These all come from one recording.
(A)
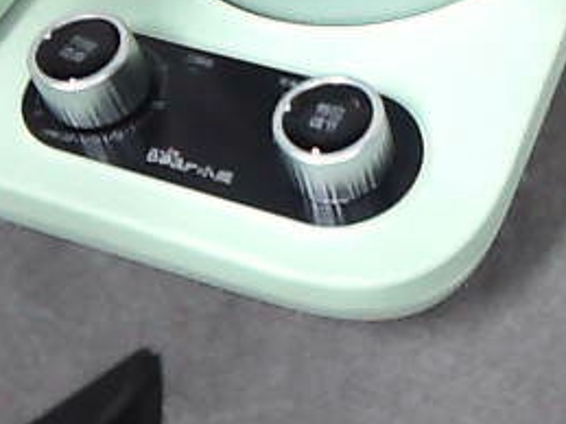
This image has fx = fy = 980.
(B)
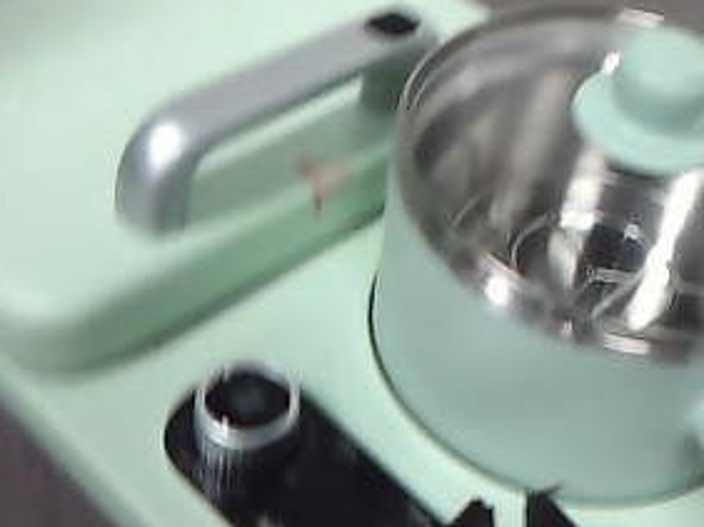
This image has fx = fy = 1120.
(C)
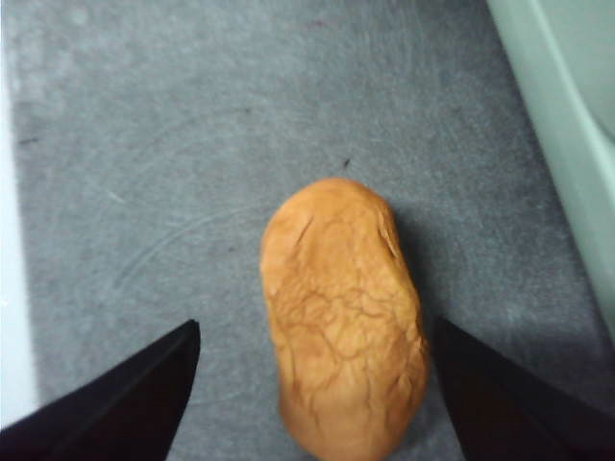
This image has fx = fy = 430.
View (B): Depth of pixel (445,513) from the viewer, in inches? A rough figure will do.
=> About 14 inches.
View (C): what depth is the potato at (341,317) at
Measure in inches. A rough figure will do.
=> About 5 inches.
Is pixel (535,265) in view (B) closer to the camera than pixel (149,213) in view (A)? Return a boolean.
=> False
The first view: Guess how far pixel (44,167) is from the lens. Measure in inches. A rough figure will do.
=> About 12 inches.
